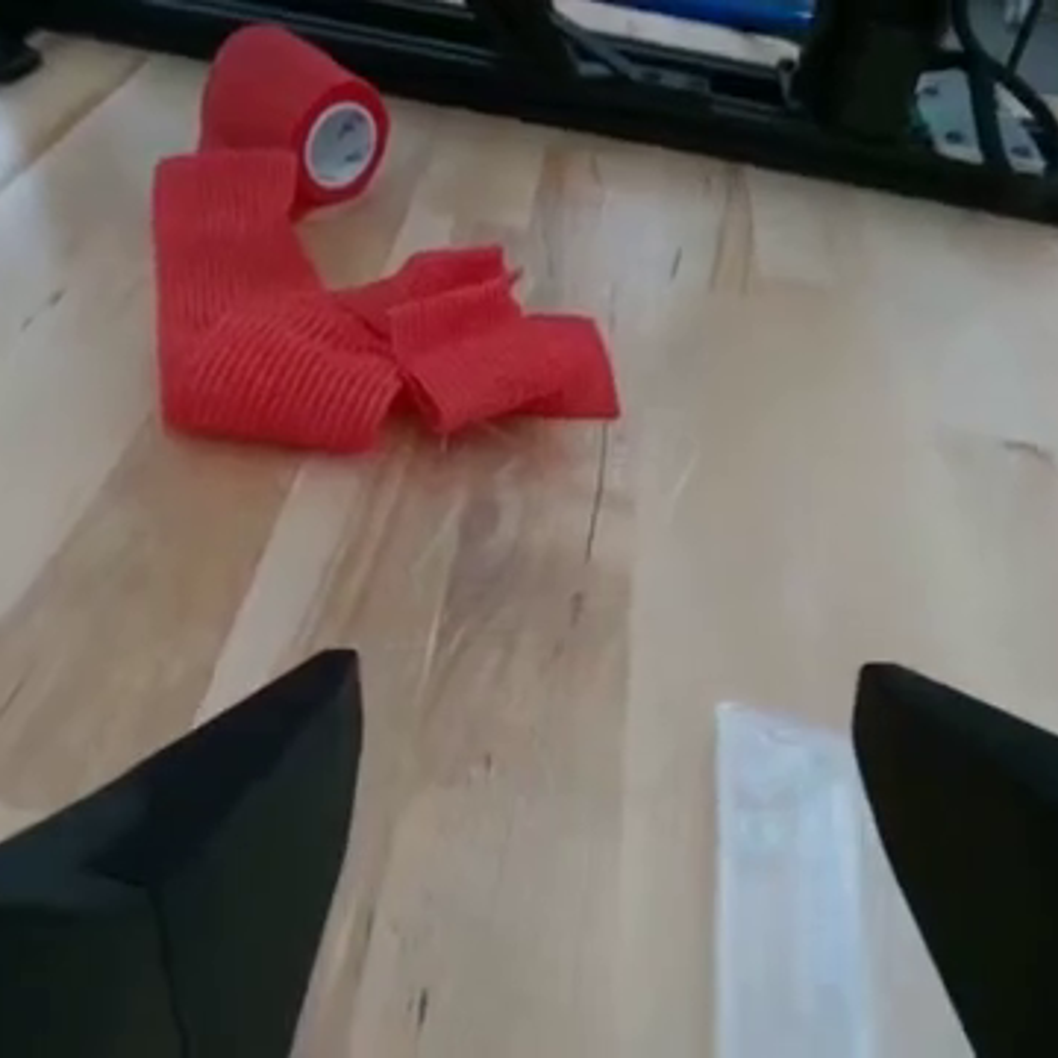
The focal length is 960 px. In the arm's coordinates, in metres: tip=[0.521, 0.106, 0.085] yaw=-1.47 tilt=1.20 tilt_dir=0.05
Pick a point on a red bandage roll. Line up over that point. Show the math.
Red bandage roll: at (289, 104)
Where the gripper would land: (531, 988)
Gap right in the picture ~ -0.086 m
Gap up in the picture ~ 0.257 m
Picture right, in the arm's axes = (cos(yaw), sin(yaw)) = (cos(-1.47), sin(-1.47)) = (0.101, -0.995)
Picture up, in the arm's axes = (-sin(yaw), cos(yaw)) = (0.995, 0.101)
Move = gap right * picture right + gap up * picture up = -0.086 * (0.101, -0.995) + 0.257 * (0.995, 0.101) = (0.247, 0.112) m
Target = tip + move = (0.521, 0.106) + (0.247, 0.112) = (0.768, 0.218) m
Length of the move = sqrt(0.247**2 + 0.112**2) = 0.271 m
Already lined up (within 0.02 m)? 0.271 >= 0.02, so no
